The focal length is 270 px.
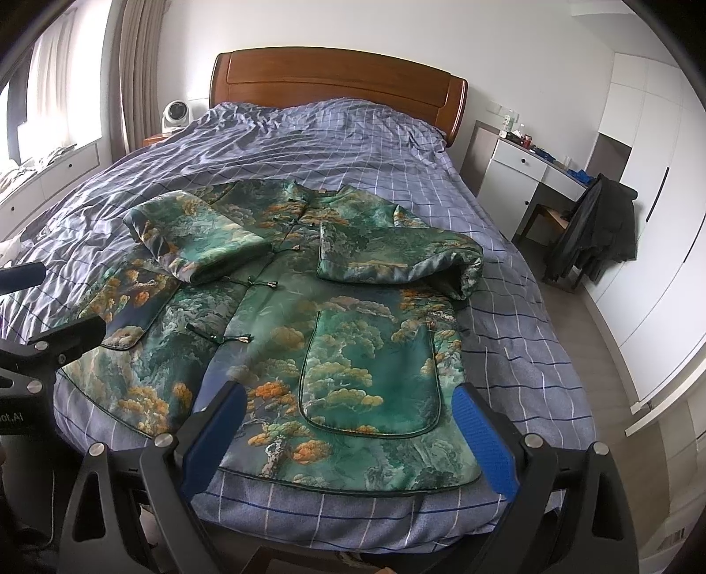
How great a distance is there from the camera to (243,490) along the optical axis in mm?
205

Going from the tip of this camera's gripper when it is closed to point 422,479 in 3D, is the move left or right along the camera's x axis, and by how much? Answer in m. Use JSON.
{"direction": "right", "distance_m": 0.064}

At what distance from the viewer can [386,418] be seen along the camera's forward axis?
0.240 metres

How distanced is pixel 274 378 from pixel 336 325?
0.307 feet

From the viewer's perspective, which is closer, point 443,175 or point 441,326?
point 441,326

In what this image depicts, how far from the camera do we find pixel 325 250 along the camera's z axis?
0.405 m

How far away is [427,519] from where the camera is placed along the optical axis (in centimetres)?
20.8

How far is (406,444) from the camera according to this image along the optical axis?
0.726 ft

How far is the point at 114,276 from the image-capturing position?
0.306 meters

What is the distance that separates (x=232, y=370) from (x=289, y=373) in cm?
5.8

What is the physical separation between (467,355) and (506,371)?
6.7cm

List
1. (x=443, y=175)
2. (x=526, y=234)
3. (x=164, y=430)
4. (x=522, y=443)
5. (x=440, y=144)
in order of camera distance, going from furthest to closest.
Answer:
(x=526, y=234)
(x=440, y=144)
(x=443, y=175)
(x=164, y=430)
(x=522, y=443)

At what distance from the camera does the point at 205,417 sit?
84mm

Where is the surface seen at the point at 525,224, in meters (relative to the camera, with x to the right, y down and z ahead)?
(1.543, -0.698, 1.902)

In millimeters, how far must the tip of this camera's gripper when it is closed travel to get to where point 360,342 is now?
165

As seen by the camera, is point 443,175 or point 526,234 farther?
point 526,234

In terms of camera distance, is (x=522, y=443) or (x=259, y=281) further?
(x=259, y=281)

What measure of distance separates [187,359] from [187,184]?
579mm

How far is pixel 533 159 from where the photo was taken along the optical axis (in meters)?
1.294

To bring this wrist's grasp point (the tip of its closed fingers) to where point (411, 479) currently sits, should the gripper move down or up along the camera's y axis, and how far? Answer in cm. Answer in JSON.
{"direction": "down", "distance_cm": 11.3}

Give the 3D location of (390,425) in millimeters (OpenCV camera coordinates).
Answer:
(41, 113, 235)

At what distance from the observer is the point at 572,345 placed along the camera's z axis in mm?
1215

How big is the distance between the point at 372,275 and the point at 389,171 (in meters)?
0.681

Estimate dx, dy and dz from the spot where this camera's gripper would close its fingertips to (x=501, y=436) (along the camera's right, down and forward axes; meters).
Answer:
(0.051, 0.008, -0.056)

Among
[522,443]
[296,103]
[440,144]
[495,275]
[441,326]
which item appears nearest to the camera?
[522,443]

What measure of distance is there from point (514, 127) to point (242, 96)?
81.19 inches

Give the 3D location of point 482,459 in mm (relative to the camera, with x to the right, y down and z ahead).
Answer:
(51, 58, 81)
